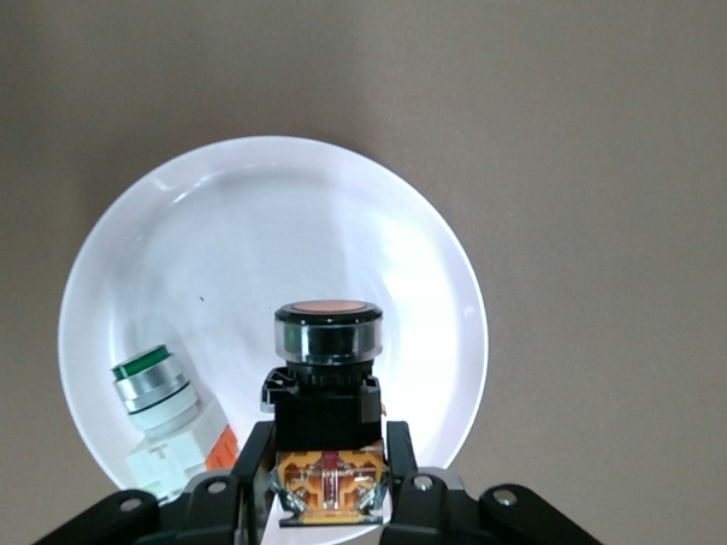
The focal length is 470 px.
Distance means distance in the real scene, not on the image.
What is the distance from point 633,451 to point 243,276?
21.3 cm

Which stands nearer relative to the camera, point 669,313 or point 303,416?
point 303,416

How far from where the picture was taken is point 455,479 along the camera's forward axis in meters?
0.126

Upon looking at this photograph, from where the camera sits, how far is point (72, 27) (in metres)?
0.201

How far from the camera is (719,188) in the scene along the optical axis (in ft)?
0.729

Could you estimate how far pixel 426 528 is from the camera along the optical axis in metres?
0.092

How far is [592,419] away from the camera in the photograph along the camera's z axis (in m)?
0.232

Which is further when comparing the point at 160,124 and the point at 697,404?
the point at 697,404

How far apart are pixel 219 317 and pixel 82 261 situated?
6.1 cm

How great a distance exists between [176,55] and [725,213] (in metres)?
0.266

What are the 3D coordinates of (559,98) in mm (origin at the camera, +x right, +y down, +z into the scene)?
(90, -80, 214)

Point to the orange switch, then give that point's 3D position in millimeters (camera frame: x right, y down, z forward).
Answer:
(325, 384), at (-11, 34, 140)

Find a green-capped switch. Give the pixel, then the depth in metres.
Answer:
(158, 409), 0.190 metres

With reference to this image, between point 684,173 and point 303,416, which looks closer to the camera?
point 303,416

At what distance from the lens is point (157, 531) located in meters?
0.106

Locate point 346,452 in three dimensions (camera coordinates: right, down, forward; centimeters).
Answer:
(-0.5, 5.5, 14.1)

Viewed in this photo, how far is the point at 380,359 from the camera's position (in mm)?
218

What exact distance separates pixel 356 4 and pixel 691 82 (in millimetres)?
159

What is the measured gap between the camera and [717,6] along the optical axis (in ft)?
0.699
